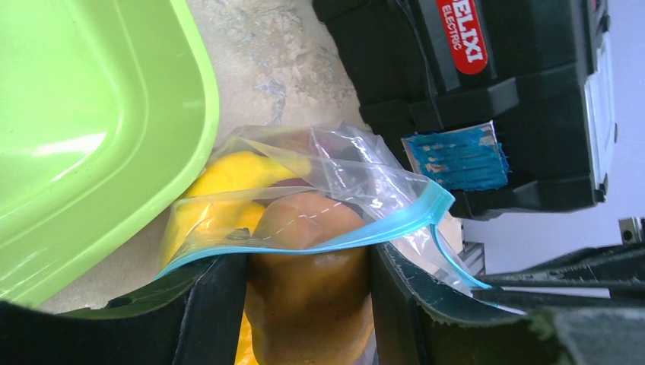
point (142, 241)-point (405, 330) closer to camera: point (405, 330)
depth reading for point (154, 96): 20.1 cm
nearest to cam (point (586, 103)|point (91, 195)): point (91, 195)
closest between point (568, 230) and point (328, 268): point (328, 268)
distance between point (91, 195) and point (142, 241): 5.2 cm
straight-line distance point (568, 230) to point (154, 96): 60.0 cm
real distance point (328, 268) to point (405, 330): 4.7 cm
